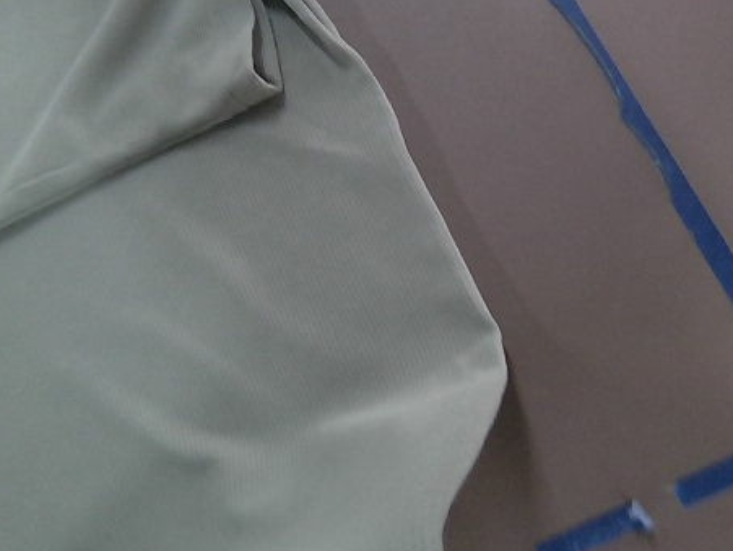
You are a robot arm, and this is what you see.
1. For the spot at pixel [104, 550] and the spot at pixel [629, 241], whose distance to the camera is larger?
A) the spot at pixel [629, 241]
B) the spot at pixel [104, 550]
B)
2. Compute the depth of the spot at pixel [517, 485] in camera coordinates.
A) 8 in
B) 12 in
B)
3. Estimate how far from the lens the spot at pixel [587, 112] is.
A) 21 in
B) 13 in
C) 8 in
D) 5 in
B)
4. Length of the straight line joining the spot at pixel [587, 112] and the spot at pixel [629, 241]? Roughly is fine.
2 in
